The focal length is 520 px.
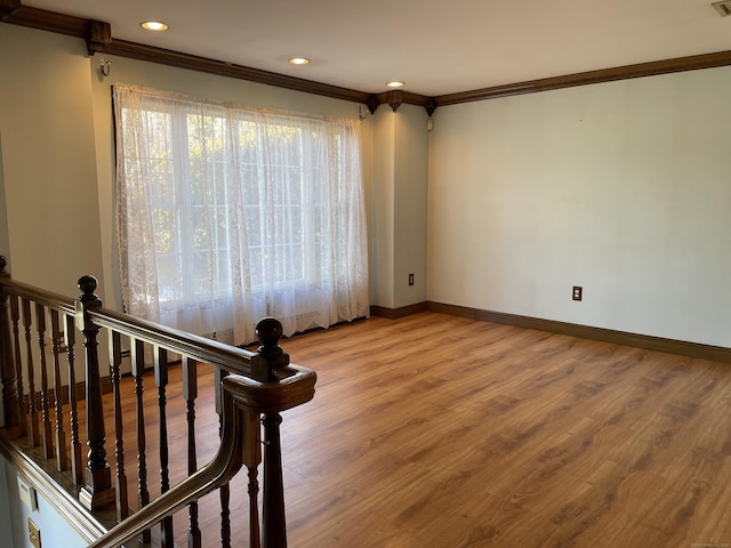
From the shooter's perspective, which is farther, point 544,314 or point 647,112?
point 544,314

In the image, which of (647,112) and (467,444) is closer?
(467,444)

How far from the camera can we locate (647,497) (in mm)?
2281

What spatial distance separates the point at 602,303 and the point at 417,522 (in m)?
3.26

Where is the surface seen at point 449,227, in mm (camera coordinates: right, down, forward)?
(915, -504, 5684)

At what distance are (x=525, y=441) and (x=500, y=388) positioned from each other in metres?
0.76

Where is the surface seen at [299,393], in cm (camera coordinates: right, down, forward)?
(-15, 26, 115)

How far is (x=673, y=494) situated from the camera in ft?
7.54

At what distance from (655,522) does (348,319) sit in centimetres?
357

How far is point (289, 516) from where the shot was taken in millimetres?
2174

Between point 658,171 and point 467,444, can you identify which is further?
point 658,171

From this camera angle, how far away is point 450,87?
5098mm

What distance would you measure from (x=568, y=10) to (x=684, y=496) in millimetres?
2572

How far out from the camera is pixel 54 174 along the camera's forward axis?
315 cm

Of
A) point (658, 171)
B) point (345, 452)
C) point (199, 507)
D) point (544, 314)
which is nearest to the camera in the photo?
point (199, 507)

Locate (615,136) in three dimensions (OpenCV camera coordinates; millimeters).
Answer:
(2133, -1176, 4457)

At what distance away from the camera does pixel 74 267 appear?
129 inches

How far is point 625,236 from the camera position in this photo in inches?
176

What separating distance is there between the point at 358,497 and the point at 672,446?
170 centimetres

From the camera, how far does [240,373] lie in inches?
50.1

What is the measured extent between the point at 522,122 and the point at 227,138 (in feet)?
9.06

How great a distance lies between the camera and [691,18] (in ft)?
10.2

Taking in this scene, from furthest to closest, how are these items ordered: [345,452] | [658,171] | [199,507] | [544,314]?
[544,314] > [658,171] > [345,452] > [199,507]
